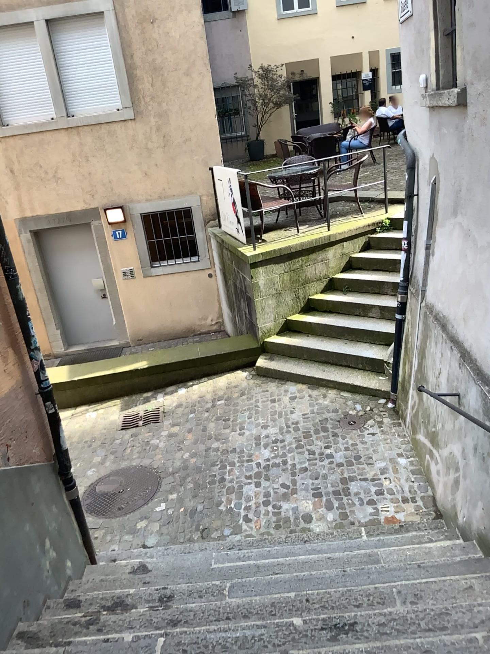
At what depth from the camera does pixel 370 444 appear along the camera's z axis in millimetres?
4977

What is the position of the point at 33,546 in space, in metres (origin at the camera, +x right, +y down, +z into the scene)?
(-1.19, 1.28, 3.07)

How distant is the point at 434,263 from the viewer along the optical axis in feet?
13.9

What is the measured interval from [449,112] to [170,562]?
11.6ft

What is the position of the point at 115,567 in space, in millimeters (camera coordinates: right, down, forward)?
(-867, 1661, 3662)

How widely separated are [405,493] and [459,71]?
304cm

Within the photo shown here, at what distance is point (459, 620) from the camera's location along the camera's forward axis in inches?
89.9

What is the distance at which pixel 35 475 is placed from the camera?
3178 millimetres

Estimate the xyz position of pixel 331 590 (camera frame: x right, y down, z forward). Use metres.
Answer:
(0.44, 1.37, 2.76)

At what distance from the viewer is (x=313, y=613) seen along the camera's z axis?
248cm

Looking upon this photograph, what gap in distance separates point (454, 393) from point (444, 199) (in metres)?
1.42

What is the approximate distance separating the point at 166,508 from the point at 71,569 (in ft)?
3.85

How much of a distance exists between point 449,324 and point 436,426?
772 millimetres

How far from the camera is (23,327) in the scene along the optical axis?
3389mm

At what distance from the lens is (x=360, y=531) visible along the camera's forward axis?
3.88 m

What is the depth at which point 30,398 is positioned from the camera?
3250 mm

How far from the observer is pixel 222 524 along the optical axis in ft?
14.1
